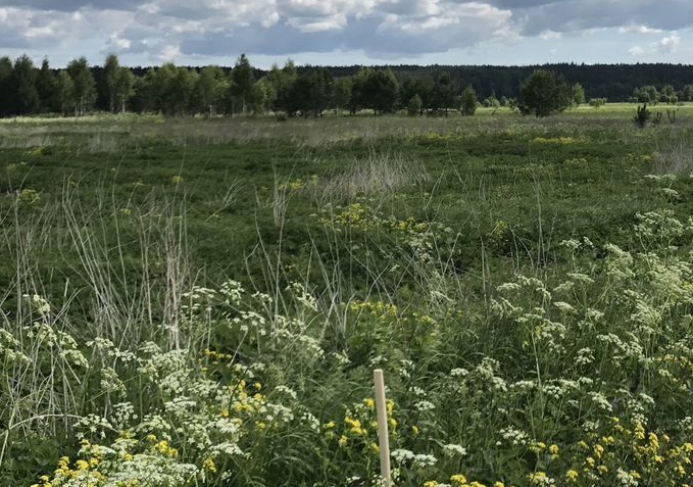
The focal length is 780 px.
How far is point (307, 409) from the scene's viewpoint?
13.3ft

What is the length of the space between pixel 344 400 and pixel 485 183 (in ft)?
45.1

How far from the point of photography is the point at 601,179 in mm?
18673

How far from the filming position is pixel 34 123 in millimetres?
67979

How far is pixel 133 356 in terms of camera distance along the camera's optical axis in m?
4.57

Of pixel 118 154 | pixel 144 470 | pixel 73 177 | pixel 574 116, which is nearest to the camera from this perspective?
pixel 144 470

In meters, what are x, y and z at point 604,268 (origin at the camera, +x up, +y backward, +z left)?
(-0.26, -7.85, -2.67)

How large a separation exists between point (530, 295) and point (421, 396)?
2.31 m

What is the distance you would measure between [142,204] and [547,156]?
13974 millimetres

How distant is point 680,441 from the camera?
13.6ft

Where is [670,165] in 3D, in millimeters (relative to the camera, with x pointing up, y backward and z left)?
(2043, -19779, -8612)

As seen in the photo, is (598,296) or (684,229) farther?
(684,229)

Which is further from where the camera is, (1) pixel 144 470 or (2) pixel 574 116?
(2) pixel 574 116

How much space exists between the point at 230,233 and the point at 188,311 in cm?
595

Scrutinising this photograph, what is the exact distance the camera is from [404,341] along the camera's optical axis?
218 inches

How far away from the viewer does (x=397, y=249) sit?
948cm

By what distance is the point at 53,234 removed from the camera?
38.8 feet

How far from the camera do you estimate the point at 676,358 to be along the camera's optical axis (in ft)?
15.7

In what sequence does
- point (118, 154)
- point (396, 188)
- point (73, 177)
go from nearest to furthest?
1. point (396, 188)
2. point (73, 177)
3. point (118, 154)

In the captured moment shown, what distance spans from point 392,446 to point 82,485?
1367 millimetres

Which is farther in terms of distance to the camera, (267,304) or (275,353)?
(267,304)

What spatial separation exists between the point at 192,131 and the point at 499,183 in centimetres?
2396

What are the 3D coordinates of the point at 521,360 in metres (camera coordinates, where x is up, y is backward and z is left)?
(-0.80, -5.30, -1.20)
